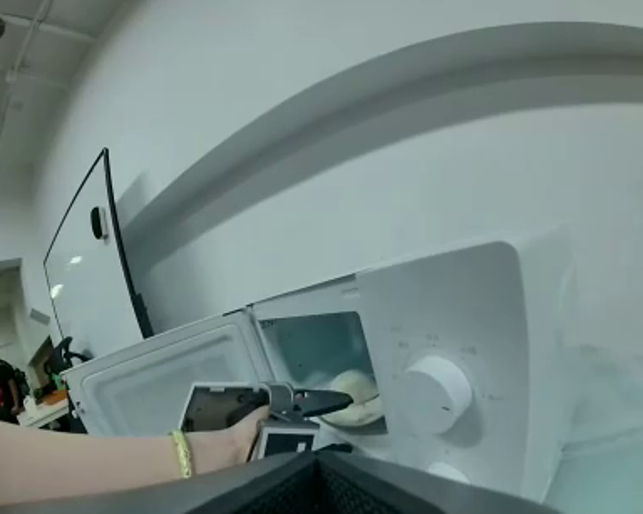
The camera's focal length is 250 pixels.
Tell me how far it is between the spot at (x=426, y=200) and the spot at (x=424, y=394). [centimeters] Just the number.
64.4
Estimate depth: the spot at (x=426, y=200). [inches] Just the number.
26.4
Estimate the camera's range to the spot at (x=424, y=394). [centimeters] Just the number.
11.0
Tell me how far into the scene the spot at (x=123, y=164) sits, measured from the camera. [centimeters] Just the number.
94.6
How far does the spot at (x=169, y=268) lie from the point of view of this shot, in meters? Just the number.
1.056
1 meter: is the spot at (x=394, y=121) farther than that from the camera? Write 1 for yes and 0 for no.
0
